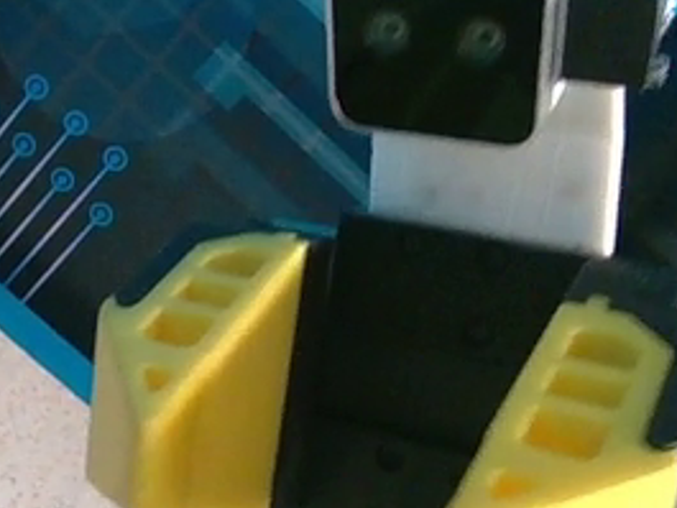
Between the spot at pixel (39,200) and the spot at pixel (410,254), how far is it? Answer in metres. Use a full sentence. In the real scene, the spot at pixel (410,254) and the spot at pixel (39,200) are separated by 0.553 metres, point to point.
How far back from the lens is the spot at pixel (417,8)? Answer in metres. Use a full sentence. The estimated depth of the spot at pixel (417,8) from the camera is 0.190 metres.
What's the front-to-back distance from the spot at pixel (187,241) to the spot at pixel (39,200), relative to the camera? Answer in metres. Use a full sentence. In this image, the spot at pixel (39,200) is behind the spot at pixel (187,241) by roughly 0.511 metres.
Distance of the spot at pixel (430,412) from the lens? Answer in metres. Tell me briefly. The spot at pixel (430,412) sits 0.208 metres from the camera.
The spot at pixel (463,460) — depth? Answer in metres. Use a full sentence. The estimated depth of the spot at pixel (463,460) from the camera is 0.203 metres.
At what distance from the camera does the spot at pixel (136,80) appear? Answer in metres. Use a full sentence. The camera is separated from the spot at pixel (136,80) by 0.672 metres.
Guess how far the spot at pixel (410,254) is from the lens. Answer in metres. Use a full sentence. The scene depth at the spot at pixel (410,254) is 0.203 metres.
